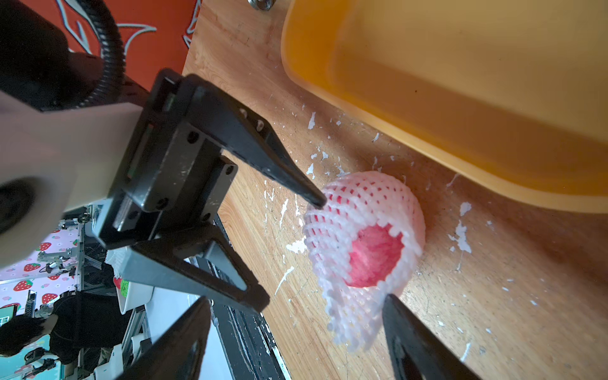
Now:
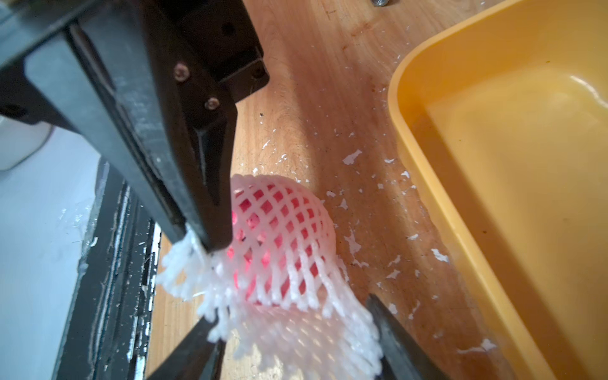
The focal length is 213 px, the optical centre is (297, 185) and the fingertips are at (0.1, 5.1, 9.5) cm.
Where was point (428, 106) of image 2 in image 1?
[336, 39]
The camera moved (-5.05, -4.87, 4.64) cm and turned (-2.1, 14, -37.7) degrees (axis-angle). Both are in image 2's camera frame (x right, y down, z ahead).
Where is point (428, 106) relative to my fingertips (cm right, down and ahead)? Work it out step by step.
Same point in image 1: (336, 39)
Lens distortion: small, but non-square pixels can throw off triangulation
Depth by eye ≈ 19.3 cm
Right of the camera ≈ 11.9 cm
Down from the camera ≈ -6.7 cm
From the fingertips = (right, down, depth) - fingertips = (11.9, -6.7, 19.3) - (0.1, 5.1, 9.5) = (11.8, -11.8, 9.8) cm
Is that point where the fingertips would close? no
